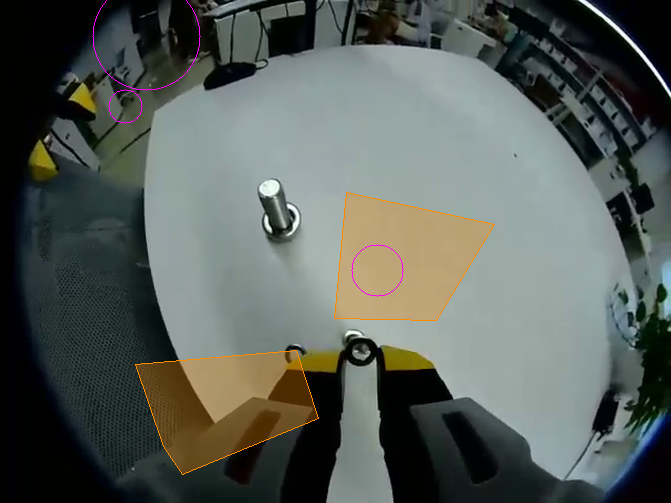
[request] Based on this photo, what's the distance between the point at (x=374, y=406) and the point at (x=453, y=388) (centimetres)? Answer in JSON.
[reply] {"result_cm": 8.3}
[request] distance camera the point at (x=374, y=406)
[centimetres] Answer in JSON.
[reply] {"result_cm": 16.4}
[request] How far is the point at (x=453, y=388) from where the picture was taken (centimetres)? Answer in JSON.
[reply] {"result_cm": 17.5}
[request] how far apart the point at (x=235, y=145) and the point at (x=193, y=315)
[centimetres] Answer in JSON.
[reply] {"result_cm": 21.4}
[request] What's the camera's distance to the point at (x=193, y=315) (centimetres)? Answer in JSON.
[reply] {"result_cm": 16.8}
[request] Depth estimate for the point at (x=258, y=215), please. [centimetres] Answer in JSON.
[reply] {"result_cm": 21.0}
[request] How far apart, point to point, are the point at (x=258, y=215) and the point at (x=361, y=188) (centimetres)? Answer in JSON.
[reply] {"result_cm": 11.3}
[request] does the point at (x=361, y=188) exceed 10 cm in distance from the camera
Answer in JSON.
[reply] {"result": true}
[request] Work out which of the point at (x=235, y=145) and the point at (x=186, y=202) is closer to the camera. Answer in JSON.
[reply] {"result": "point at (x=186, y=202)"}
